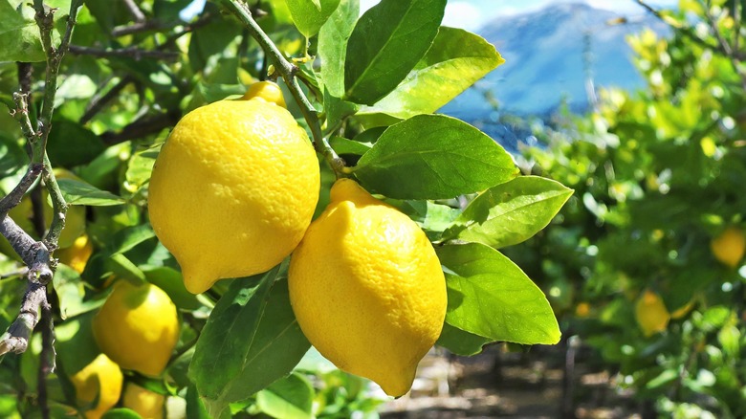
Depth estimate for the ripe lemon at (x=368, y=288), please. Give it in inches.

Depth: 20.6 in.

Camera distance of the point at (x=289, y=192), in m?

Close to 0.523 m.

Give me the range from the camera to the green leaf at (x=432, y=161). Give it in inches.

21.6 in from the camera.

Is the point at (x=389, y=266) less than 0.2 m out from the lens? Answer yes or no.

No.

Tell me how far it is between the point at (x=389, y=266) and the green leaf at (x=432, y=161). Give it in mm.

Estimated: 52 mm.

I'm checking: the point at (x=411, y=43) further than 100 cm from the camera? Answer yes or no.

No.

